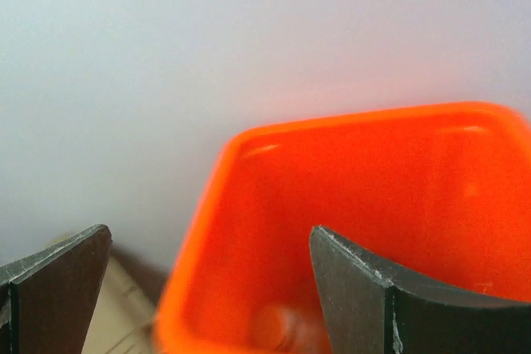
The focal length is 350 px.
Straight-line distance, gripper fingertips to the bin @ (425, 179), in centimetres? Digits only. -> 36.3
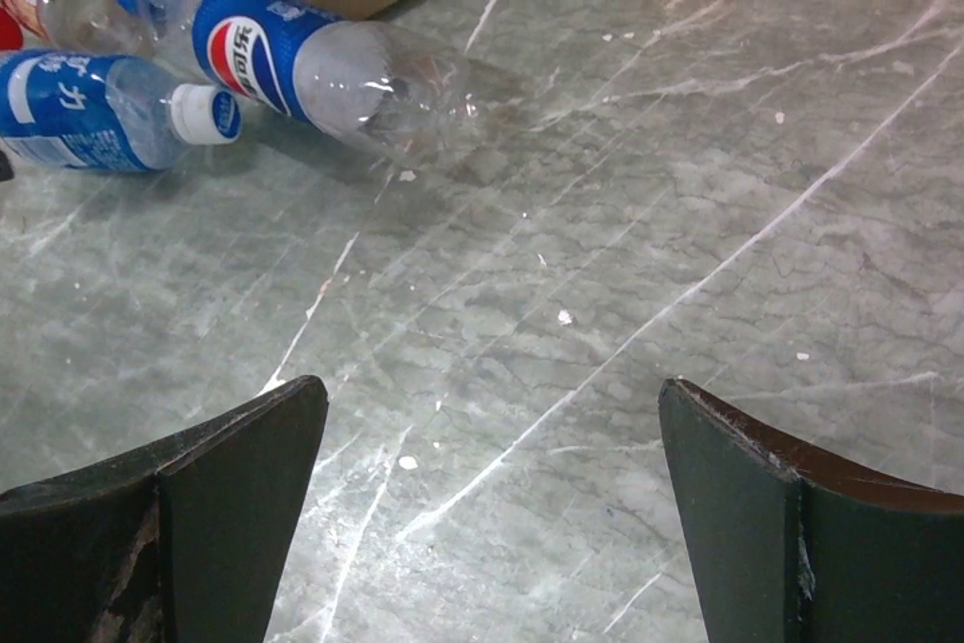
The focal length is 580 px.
Straight-line distance, gripper fingertips to the blue label @ (52, 117), in centimetres? Digits only. -> 29.9
